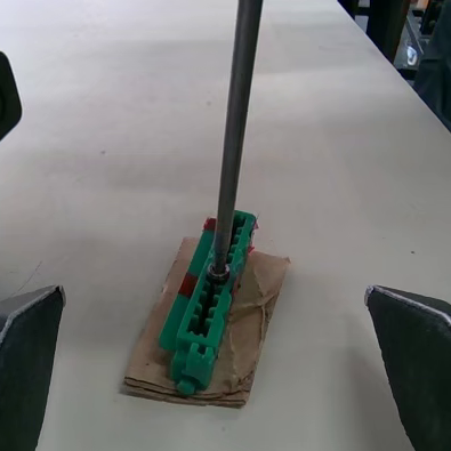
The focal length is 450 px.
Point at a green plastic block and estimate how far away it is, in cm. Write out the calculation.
Location: (195, 324)
Edges: (178, 292), (230, 308)
Size in the image = sqrt((230 - 178)^2 + (308 - 292)^2) = 54 px
True size ≈ 1.2 cm
Depth = focal length * true size / size in the image = 450 * 1.2 / 54 = 10.0 cm
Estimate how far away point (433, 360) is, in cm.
7.3
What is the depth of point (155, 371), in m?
0.10
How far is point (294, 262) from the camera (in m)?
0.12
